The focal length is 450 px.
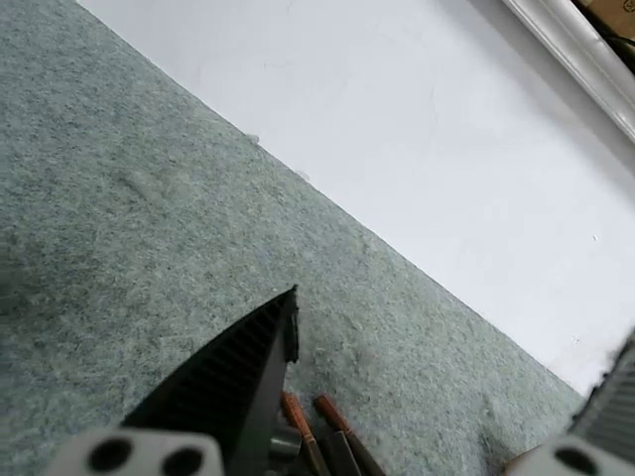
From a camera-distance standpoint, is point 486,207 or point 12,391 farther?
point 486,207

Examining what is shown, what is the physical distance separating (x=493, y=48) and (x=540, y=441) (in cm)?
37.4

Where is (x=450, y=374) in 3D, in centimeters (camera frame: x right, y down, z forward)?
(12.0, 12.4, 40.9)

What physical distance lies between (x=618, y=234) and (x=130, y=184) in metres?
0.482

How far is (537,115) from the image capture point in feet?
1.376

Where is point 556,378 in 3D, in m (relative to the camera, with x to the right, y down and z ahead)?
(0.306, 0.181, 0.579)

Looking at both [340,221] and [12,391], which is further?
[340,221]

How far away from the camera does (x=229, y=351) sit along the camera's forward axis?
0.344 ft

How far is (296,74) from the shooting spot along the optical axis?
41.5cm

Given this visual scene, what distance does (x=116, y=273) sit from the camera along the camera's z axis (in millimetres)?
242

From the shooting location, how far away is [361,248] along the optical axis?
45.2 cm

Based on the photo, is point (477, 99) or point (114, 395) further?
point (477, 99)

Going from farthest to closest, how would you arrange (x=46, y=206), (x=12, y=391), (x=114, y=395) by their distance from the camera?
(x=46, y=206)
(x=114, y=395)
(x=12, y=391)

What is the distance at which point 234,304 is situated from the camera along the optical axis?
0.285 meters

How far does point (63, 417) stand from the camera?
0.181m

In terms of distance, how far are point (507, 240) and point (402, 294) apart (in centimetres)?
14.1

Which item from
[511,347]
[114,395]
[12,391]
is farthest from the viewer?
[511,347]

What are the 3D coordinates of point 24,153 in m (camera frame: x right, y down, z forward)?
(-0.166, -0.048, 0.253)

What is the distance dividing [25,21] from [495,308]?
539 millimetres

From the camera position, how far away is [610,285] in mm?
513

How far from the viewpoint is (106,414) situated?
0.193m

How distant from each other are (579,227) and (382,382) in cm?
29.6

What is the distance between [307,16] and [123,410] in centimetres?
33.7
